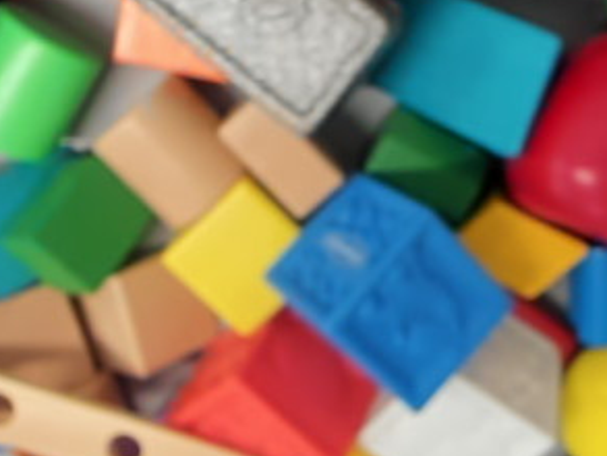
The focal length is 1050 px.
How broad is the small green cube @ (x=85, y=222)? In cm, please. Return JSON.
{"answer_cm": 4.6}
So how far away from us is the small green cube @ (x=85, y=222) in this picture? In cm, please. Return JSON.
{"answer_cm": 38.6}
